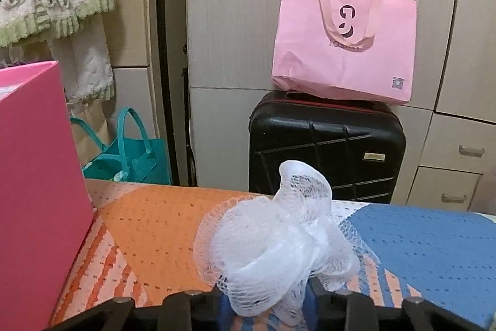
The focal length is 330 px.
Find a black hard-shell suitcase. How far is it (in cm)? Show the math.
Position in the image: (353, 142)
Edges: (250, 141), (404, 153)
Apparent size = sqrt((404 - 250)**2 + (153 - 141)**2) = 154 px
Actual size ~ 34.1 cm
Distance = focal length * actual size / apparent size = 330 * 34.1 / 154 = 73.1 cm
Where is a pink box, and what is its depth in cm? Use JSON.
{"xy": [0, 210], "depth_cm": 10.3}
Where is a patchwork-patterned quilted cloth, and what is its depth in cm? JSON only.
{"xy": [478, 266], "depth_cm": 18.8}
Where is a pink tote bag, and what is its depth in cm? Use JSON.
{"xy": [346, 42], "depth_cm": 64.3}
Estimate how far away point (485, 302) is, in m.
0.163
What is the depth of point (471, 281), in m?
0.177
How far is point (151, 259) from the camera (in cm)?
18.2
